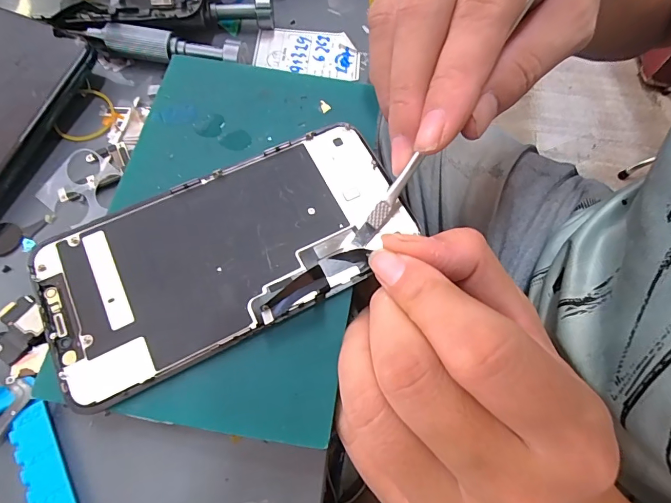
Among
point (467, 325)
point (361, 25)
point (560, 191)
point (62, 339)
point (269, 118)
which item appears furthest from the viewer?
point (560, 191)

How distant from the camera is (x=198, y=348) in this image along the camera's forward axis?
0.475 feet

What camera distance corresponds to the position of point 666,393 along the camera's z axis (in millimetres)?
207

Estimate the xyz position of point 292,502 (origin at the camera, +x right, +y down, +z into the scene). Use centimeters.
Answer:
(-1.6, 9.2, 14.5)

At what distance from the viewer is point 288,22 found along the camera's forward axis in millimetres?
235

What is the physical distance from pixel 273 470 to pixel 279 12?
0.25 metres

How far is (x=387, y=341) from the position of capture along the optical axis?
4.94 inches

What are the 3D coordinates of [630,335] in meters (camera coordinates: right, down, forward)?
(0.180, 0.051, 0.242)

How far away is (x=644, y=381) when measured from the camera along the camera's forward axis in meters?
0.22

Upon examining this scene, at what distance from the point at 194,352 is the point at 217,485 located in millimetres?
50

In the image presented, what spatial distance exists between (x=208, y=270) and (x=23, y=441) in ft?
0.30

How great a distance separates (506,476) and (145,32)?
25.5 cm

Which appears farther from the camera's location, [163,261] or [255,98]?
[255,98]

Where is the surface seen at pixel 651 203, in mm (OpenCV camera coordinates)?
(212, -32, 265)

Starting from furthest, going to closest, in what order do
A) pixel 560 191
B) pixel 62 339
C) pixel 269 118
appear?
pixel 560 191 → pixel 269 118 → pixel 62 339

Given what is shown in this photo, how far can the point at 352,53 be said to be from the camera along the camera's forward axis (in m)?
0.23

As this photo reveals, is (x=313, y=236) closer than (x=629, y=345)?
Yes

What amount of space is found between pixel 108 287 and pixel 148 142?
70mm

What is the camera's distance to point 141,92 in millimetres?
212

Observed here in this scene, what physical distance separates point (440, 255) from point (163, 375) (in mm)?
108

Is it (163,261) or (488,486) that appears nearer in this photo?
(488,486)

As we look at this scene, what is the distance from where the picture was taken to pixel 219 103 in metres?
0.19

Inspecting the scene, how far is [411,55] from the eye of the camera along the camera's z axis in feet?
0.49
